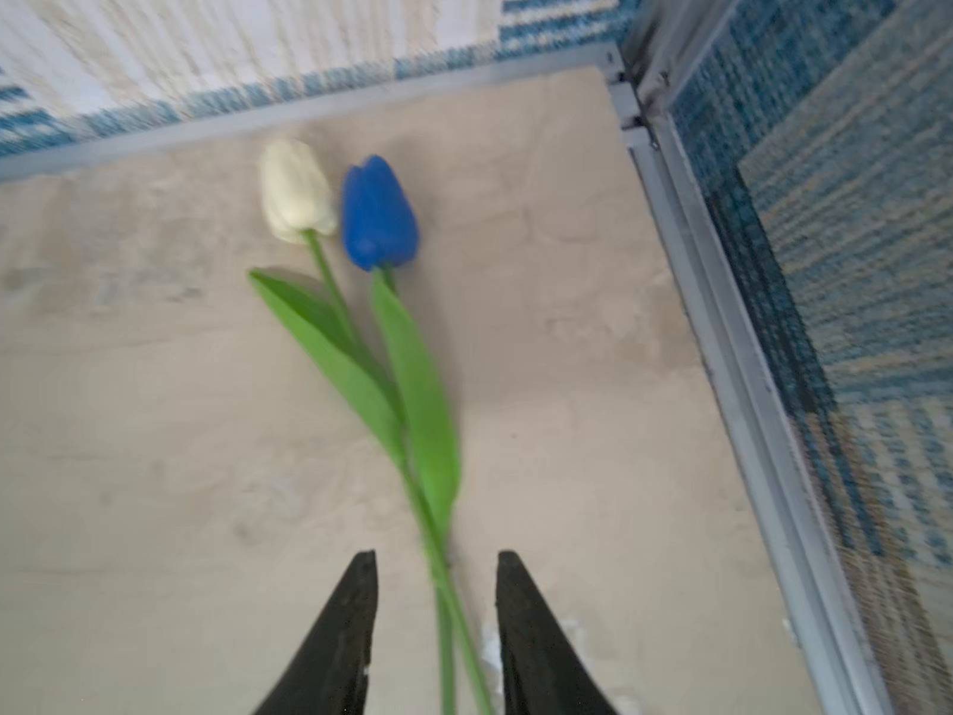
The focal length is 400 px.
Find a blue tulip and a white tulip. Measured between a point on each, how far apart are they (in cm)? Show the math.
Blue tulip: pixel (379, 213), depth ≈ 16.6 cm
White tulip: pixel (297, 192), depth ≈ 17.3 cm
Offset in the image plane ≈ 3.8 cm
Depth offset = 17.3 - 16.6 = 0.7 cm
Straight-line distance = sqrt(offset in the image plane^2 + depth offset^2) = sqrt(3.8^2 + 0.7^2) = 3.9 cm
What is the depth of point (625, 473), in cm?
17.8
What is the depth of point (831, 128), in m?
0.178
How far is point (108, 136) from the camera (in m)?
0.241
